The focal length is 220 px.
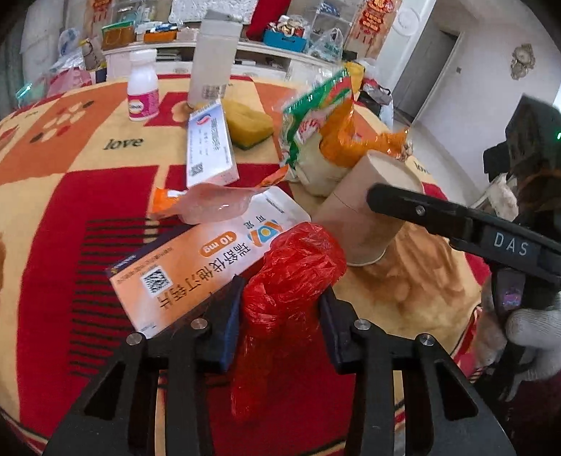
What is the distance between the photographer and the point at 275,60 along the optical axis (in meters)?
1.47

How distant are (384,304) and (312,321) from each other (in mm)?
102

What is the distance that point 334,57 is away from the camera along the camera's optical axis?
1.33 metres

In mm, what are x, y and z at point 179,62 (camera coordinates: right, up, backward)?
(-754, 1240, -1191)

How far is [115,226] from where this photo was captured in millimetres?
150

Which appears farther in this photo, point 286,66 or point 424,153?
point 424,153

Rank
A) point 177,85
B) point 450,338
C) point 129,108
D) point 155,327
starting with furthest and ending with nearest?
point 177,85 → point 129,108 → point 450,338 → point 155,327

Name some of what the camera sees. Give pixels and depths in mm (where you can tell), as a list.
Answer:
- orange medicine box [207,261]: 133 mm
- crumpled red plastic bag [290,276]: 103 mm
- pink wrapper [211,207]

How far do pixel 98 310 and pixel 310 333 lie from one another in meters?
0.14

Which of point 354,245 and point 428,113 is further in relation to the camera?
point 428,113

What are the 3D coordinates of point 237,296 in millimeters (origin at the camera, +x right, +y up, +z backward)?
(-20, -31, -98)

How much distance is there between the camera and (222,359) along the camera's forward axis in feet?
0.21

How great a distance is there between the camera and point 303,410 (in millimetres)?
107

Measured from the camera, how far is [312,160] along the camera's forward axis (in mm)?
186

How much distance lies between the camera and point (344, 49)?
1.49 m

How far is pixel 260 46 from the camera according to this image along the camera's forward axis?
1214 mm

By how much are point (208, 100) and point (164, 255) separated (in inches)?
10.87

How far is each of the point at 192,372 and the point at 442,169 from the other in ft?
9.27
